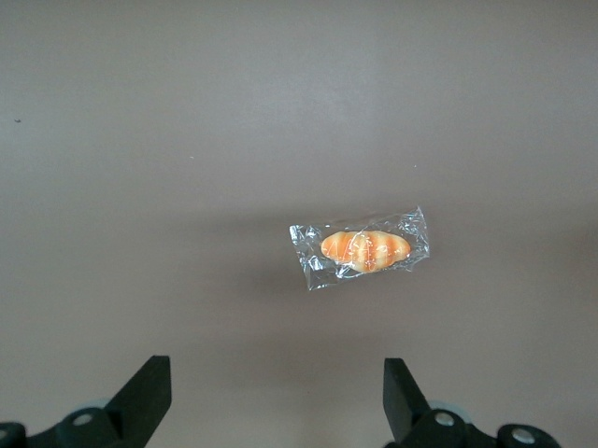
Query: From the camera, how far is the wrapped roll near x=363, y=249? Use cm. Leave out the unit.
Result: 53.1
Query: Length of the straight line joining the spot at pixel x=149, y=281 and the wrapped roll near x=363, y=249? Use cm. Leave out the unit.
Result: 34.6
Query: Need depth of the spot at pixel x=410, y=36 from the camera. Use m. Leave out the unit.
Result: 0.500
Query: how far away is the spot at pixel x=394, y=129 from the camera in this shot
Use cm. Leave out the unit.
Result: 52.7
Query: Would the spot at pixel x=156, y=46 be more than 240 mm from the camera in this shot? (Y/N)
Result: Y
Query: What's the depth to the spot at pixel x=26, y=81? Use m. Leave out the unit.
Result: 0.521
